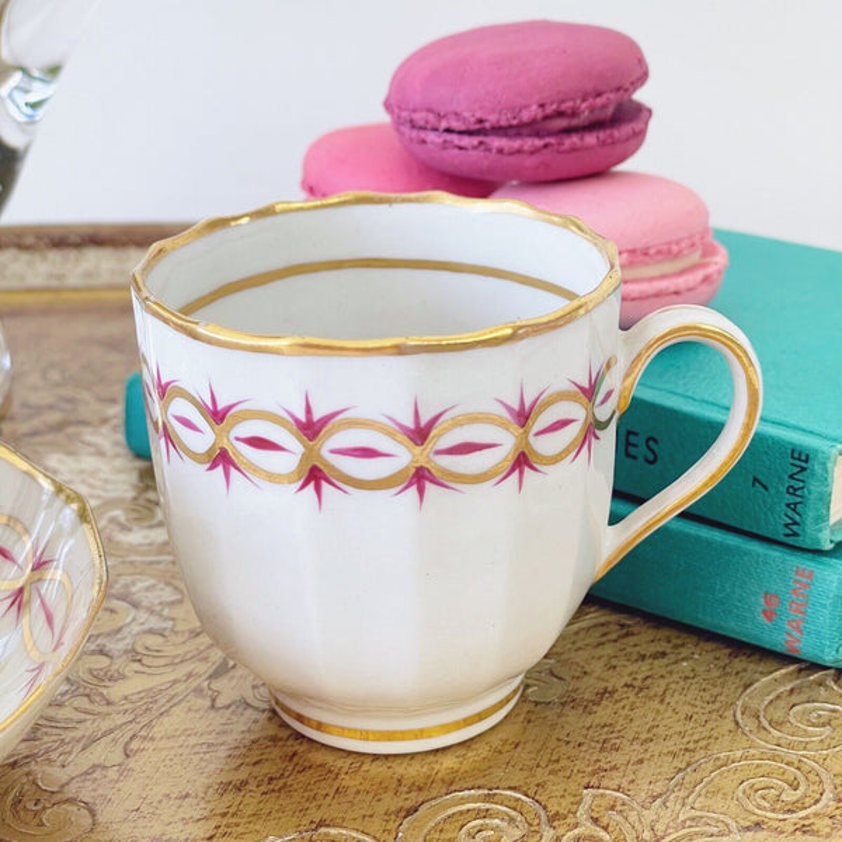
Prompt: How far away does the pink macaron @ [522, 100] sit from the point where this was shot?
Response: About 15.1 inches.

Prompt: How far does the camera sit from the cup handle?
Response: About 13.3 inches.

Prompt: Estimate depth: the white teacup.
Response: About 12.1 inches.

